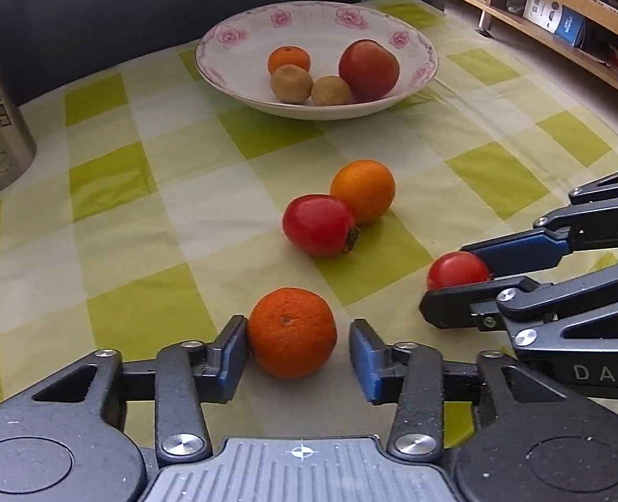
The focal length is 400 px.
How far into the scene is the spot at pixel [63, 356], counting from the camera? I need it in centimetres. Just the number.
15.1
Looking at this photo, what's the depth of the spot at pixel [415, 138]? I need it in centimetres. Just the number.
25.2
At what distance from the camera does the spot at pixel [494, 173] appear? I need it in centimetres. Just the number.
23.5
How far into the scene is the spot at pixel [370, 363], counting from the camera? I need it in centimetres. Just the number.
11.0
